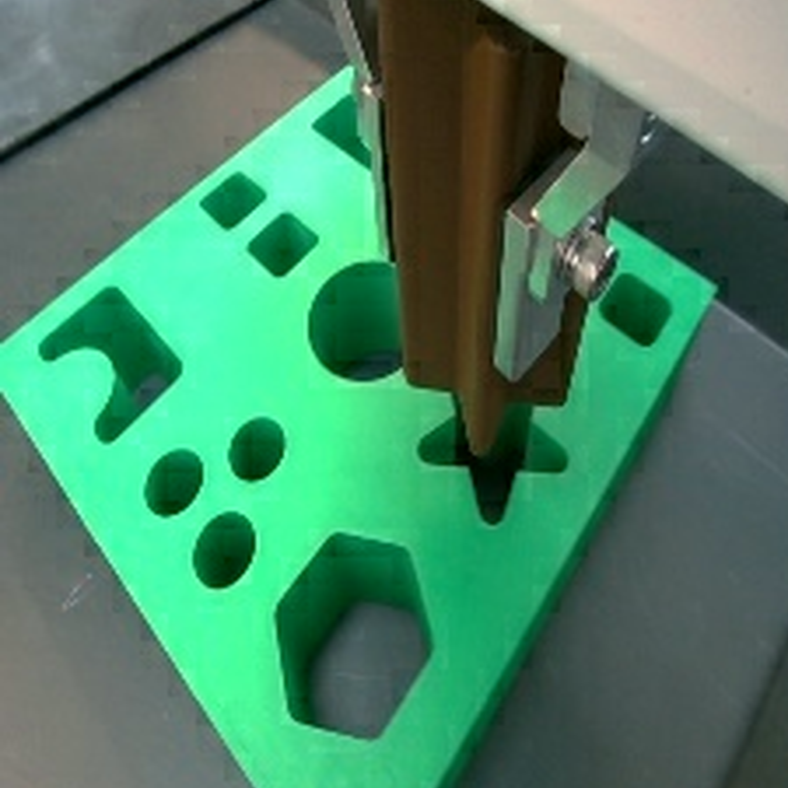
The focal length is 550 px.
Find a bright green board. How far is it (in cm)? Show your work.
Pixel: (253, 299)
Edge pixels: (54, 305), (558, 586)
Apparent span = √((558 - 54)² + (586 - 305)²) = 577 px
Physical span ≈ 23.6 cm
Depth = focal length × physical span / apparent span = 550 × 23.6 / 577 = 22.5 cm
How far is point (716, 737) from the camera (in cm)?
20.7
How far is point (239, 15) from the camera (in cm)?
45.4
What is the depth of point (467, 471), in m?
0.204
